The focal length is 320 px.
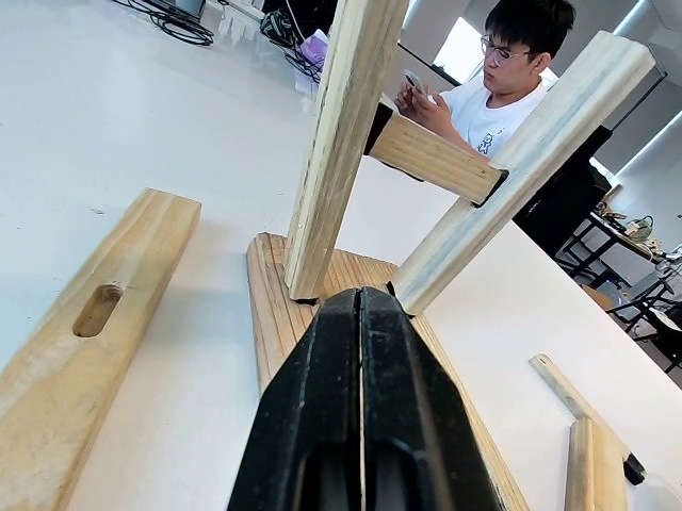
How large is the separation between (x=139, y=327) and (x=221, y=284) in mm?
71

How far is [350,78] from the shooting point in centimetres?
13.3

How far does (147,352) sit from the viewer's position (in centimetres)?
16.5

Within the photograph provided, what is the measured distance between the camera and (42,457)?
0.347 feet

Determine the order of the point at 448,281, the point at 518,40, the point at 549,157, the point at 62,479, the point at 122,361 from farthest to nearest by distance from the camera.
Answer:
1. the point at 518,40
2. the point at 448,281
3. the point at 549,157
4. the point at 122,361
5. the point at 62,479

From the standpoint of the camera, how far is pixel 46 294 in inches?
6.39

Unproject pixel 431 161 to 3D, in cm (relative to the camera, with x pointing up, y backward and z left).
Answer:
(6.6, -18.5, -4.6)

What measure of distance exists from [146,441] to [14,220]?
0.494 feet

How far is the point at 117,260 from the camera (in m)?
0.173

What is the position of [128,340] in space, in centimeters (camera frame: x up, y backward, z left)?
(-2.9, -14.7, 10.1)

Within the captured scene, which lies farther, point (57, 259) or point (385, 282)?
point (385, 282)

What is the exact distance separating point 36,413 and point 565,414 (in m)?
0.398

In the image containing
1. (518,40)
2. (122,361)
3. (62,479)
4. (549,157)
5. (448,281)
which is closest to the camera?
(62,479)

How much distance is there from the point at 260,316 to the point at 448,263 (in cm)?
13.6

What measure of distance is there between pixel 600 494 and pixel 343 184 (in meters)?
0.276

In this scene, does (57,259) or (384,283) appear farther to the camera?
(384,283)

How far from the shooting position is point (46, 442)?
10.9cm

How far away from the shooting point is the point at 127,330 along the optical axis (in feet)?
0.490

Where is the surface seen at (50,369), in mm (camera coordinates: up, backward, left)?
(-36, -124, 116)

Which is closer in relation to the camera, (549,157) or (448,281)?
(549,157)

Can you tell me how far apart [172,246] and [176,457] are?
117mm

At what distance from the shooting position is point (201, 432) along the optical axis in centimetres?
15.1

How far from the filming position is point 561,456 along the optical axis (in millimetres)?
273
